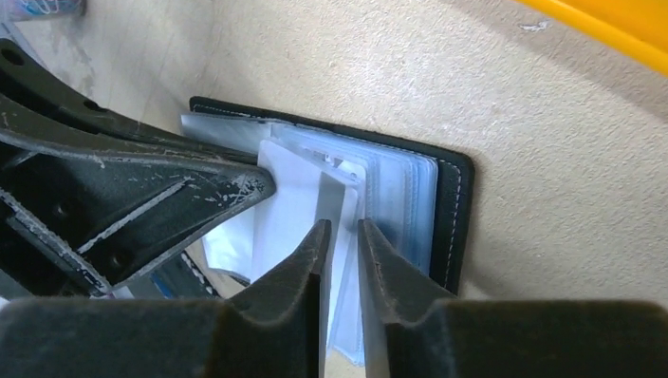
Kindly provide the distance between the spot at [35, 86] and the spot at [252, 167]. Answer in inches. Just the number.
3.5

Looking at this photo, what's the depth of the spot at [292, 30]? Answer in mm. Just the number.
161

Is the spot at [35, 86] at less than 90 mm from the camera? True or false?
false

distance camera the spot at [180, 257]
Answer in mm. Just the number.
303

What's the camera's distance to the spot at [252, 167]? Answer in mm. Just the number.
171

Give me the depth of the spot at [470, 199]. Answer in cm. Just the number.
12.6

